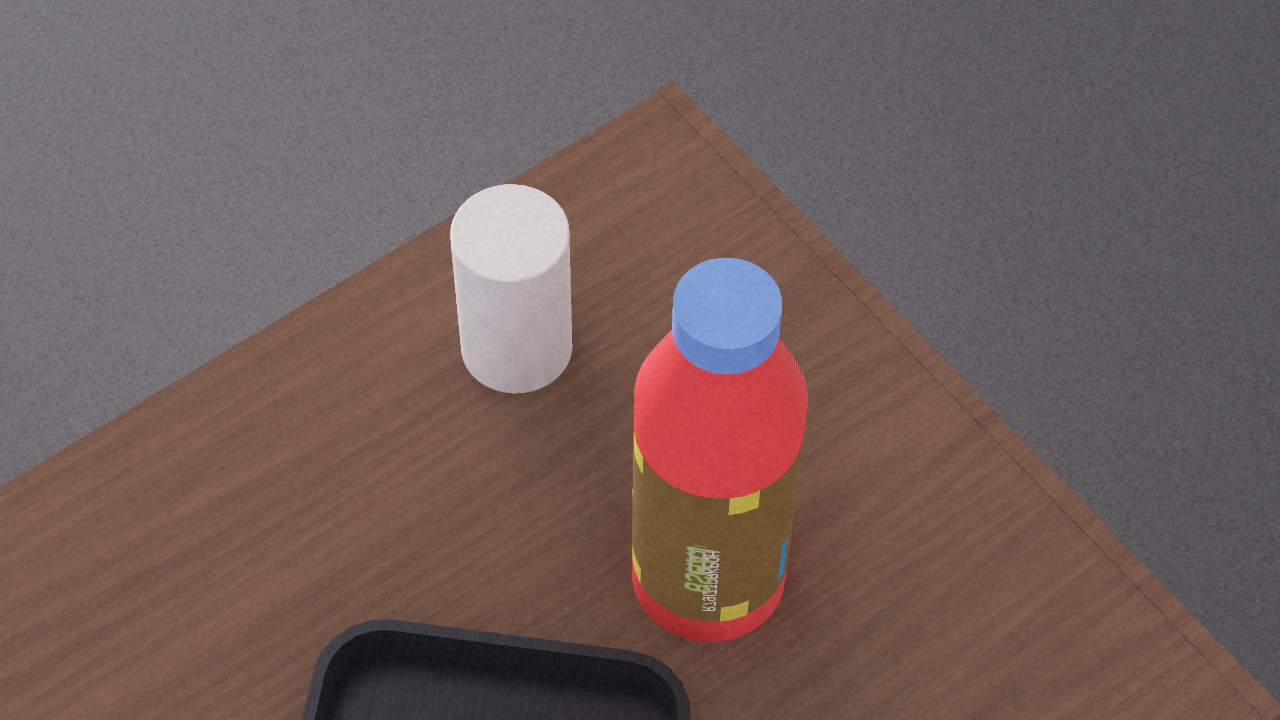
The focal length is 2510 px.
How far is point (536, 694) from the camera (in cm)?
79.8
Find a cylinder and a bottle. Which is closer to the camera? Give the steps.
Cylinder: at (513, 287), depth ≈ 80.4 cm
Bottle: at (716, 456), depth ≈ 71.3 cm
Comparison: 71.3 < 80.4
Closer to the camera: bottle
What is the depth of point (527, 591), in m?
0.820
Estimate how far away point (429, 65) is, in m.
1.879
